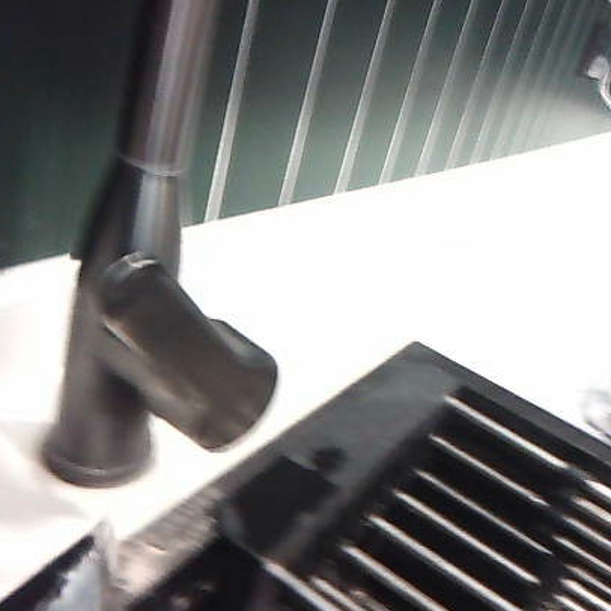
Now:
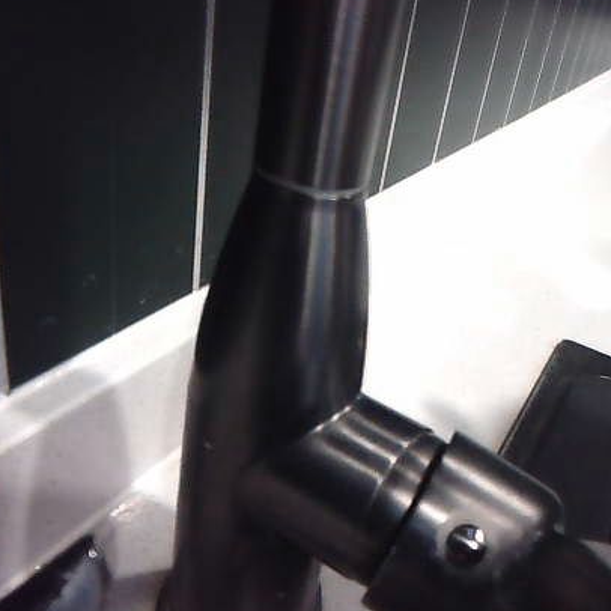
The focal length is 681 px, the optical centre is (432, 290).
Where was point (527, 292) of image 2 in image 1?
[401, 306]
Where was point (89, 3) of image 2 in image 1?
[55, 58]
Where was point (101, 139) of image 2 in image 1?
[53, 137]
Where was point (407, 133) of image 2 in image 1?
[311, 169]
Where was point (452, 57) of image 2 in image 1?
[357, 118]
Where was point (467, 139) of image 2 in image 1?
[375, 179]
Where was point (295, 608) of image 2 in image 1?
[130, 440]
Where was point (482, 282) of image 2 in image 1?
[366, 293]
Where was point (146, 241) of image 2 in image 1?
[78, 208]
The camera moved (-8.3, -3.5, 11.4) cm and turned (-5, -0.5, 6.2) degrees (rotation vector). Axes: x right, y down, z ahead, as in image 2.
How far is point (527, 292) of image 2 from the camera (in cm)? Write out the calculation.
In image 1: (401, 306)
Lens distortion: small
Without the rotation = (401, 306) rotated by (5, 0.5, -6.2) degrees = (406, 250)
Disparity in x = 406 - 527 = -121 px
Pixels from centre = 406 - 432 = -26 px
Depth = (focal length * move right - pixels from centre * move ahead) / disparity = (681 * (-8.3) - (-26) * 11.4) / (-121) = (-5652.3 - (-296.4)) / (-121) = -5355.9 / (-121) = 44.3 cm
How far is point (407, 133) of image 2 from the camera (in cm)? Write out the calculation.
In image 1: (311, 169)
Lens distortion: small
Without the rotation = (311, 169) rotated by (5, 0.5, -6.2) degrees = (299, 121)
Disparity in x = 299 - 407 = -108 px
Pixels from centre = 299 - 432 = -133 px
Depth = (focal length * move right - pixels from centre * move ahead) / disparity = (681 * (-8.3) - (-133) * 11.4) / (-108) = (-5652.3 - (-1516.2)) / (-108) = -4136.1 / (-108) = 38.3 cm
